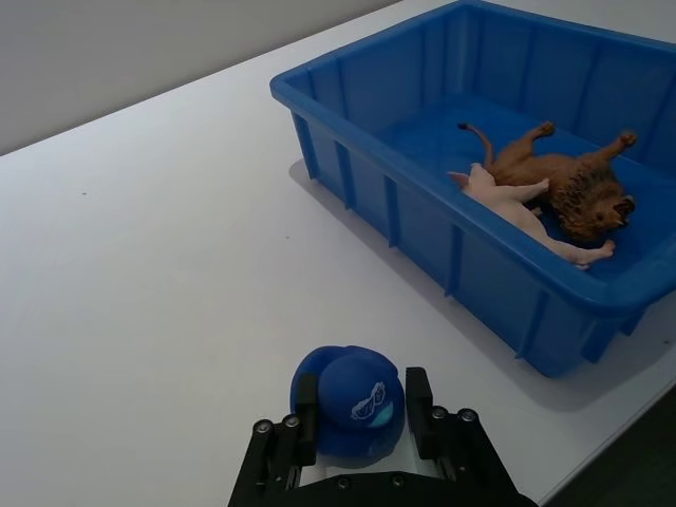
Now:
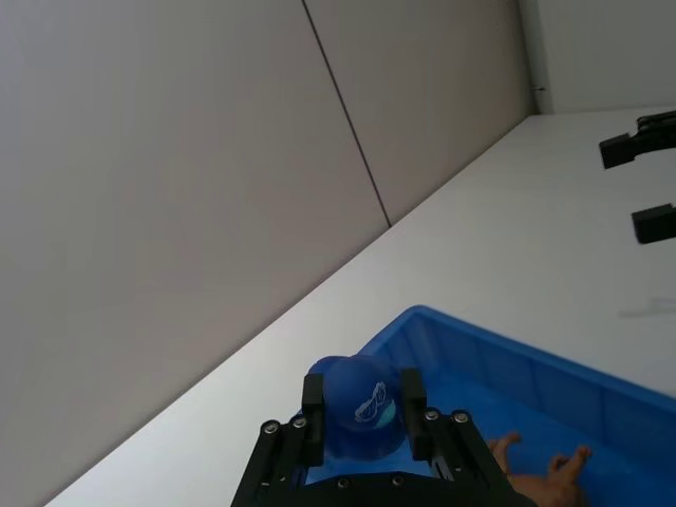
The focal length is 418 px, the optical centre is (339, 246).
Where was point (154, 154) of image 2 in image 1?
out of view
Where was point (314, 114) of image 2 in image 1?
out of view
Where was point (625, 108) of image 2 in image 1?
out of view
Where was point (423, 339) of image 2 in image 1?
[462, 42]
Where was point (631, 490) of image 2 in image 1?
[652, 194]
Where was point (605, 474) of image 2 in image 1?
[629, 182]
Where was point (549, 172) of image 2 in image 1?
out of view
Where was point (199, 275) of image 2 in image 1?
out of view
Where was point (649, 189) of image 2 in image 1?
out of view
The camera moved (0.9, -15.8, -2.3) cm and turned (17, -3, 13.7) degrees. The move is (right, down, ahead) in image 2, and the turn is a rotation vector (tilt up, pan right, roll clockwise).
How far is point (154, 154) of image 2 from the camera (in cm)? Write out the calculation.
Same point in image 1: out of view, so can't triangulate
Estimated depth ≈ 45.0 cm
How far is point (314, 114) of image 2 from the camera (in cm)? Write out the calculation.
Same point in image 1: out of view, so can't triangulate
Estimated depth ≈ 55.8 cm
